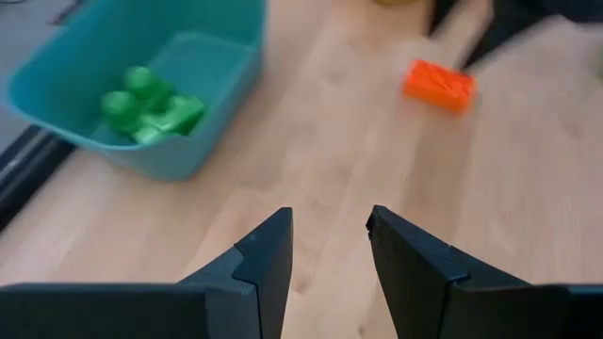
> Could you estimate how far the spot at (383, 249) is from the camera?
9cm
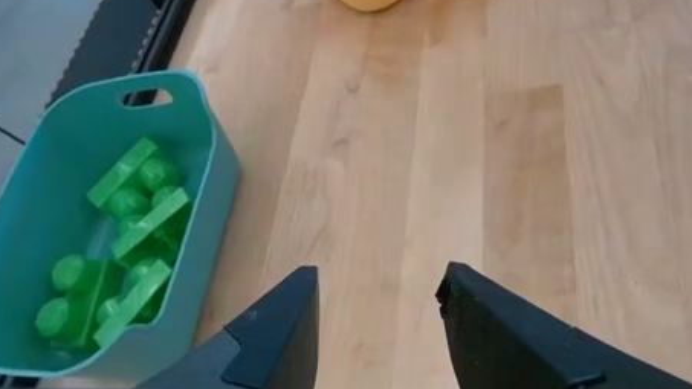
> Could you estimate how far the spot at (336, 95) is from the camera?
38cm
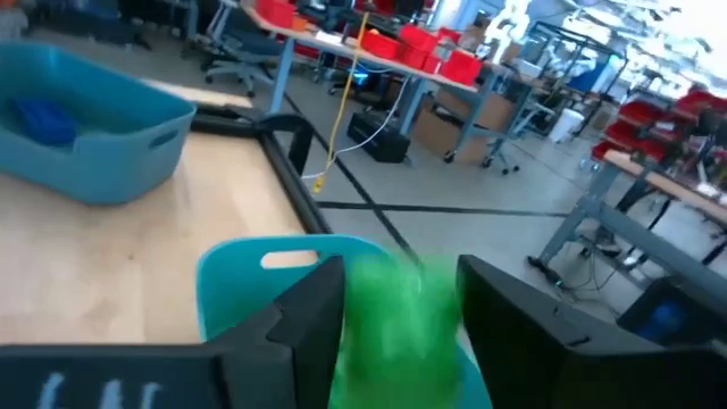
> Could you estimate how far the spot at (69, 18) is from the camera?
292cm
